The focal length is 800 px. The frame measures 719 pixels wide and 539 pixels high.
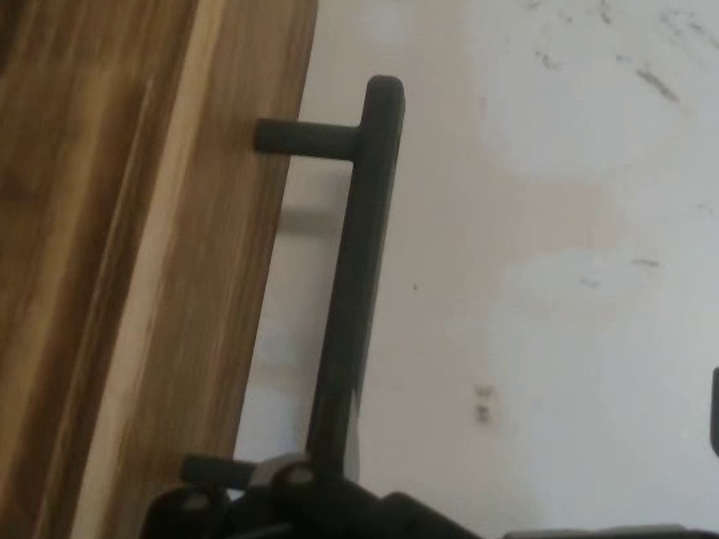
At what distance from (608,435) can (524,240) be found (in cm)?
8.7

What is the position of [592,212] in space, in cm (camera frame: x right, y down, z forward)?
(10.0, -2.4, 34.4)

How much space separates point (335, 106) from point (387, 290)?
9.2 cm

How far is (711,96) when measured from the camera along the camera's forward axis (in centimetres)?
35.1

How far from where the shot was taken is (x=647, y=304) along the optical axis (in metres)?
0.330

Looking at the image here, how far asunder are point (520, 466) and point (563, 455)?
0.017 meters

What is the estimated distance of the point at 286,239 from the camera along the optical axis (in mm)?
360

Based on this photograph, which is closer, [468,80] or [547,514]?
[547,514]

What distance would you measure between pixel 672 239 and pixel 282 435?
18.2 centimetres

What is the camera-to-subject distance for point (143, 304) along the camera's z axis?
0.221 meters

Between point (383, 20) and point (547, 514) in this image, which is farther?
point (383, 20)

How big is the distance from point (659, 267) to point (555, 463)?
9.2 centimetres

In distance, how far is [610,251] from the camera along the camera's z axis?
0.338 meters

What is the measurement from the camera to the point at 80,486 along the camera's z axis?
0.209m

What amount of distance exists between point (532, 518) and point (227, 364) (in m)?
0.132

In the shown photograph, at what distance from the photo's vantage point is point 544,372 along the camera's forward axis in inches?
12.92

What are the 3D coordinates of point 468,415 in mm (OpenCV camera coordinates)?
(45, 60, 328)

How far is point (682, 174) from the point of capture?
1.126 feet

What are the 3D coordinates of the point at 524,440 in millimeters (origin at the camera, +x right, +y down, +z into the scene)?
(66, 69, 322)

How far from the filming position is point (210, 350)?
28.5cm
